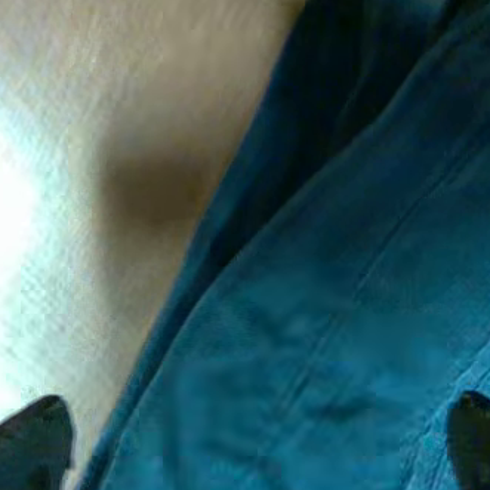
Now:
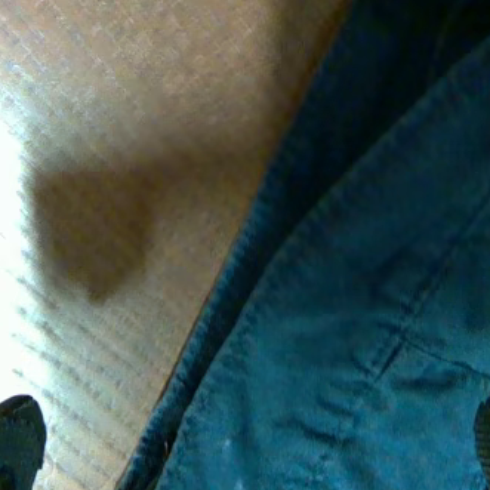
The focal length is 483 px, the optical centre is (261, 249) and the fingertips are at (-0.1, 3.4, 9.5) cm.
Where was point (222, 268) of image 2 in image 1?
[162, 309]
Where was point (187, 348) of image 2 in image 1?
[132, 374]
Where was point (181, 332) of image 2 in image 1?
[131, 357]
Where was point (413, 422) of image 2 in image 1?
[324, 443]
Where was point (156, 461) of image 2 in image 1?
[97, 476]
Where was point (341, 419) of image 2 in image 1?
[258, 441]
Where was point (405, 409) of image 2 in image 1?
[317, 432]
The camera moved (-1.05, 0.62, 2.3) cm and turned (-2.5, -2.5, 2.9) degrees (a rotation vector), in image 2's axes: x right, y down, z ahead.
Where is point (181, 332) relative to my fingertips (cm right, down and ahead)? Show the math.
Same point in image 1: (131, 357)
Lens distortion: small
Corrected for the turn = (131, 357) rotated by (2.5, 2.5, -2.9) degrees = (159, 340)
Disparity in x = 159 - 181 = -22 px
Pixels from centre = 159 - 261 = -102 px
Depth = (focal length × move right - pixels from centre × move ahead) / disparity = (483 × (-1.05) - (-102) × 2.3) / (-22) = (-507.15 - (-234.6)) / (-22) = -272.55 / (-22) = 12.4 cm
Right of the camera = (x - centre x) × depth / focal length = (181 - 261) × 12.4 / 483 = -2.1 cm
Down from the camera = (y - centre y) × depth / focal length = (332 - 249) × 12.4 / 483 = 2.1 cm
From the fingertips = (right, down, depth) - fingertips = (-2.1, 2.1, 12.4) - (-0.1, 3.4, 9.5) = (-2.0, -1.3, 2.9) cm
Between the fingers? no
